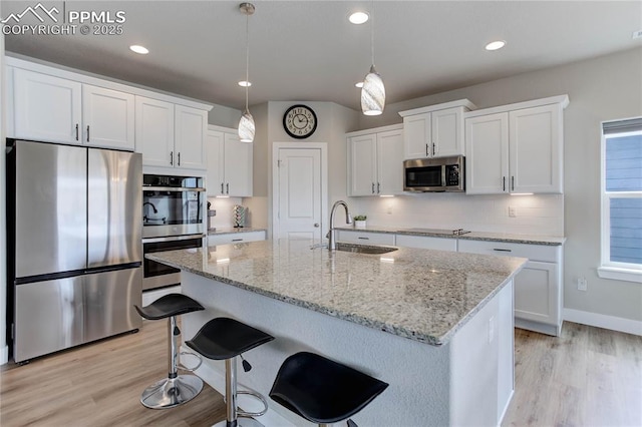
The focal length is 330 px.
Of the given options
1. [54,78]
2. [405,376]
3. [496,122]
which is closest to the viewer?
[405,376]

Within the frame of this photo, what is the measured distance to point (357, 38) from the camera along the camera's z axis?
2.88 meters

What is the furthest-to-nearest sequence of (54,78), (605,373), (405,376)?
(54,78), (605,373), (405,376)

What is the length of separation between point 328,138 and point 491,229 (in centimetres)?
246

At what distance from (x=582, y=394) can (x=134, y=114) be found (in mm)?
4427

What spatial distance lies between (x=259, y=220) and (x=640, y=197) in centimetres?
440

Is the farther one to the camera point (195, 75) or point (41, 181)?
point (195, 75)

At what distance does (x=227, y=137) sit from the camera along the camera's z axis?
456 cm

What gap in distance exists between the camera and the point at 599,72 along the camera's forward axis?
10.8ft

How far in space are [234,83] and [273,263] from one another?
9.46 feet

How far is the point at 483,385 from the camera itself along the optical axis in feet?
4.85

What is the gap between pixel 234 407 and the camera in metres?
1.64

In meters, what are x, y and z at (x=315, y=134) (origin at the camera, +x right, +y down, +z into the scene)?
(-0.08, -1.15, 4.75)

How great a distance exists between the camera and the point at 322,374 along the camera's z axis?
4.03 ft

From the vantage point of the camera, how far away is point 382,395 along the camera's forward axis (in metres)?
1.29

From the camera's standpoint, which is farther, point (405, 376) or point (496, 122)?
point (496, 122)

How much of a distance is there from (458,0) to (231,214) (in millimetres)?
3874

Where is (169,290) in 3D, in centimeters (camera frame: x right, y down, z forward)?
(-171, 86, 366)

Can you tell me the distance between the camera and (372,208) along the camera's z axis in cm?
503

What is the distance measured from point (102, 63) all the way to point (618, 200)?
5486 mm

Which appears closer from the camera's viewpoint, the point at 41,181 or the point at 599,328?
the point at 41,181

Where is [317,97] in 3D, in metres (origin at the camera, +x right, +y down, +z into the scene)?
(-0.05, -1.61, 4.53)

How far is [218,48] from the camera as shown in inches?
120
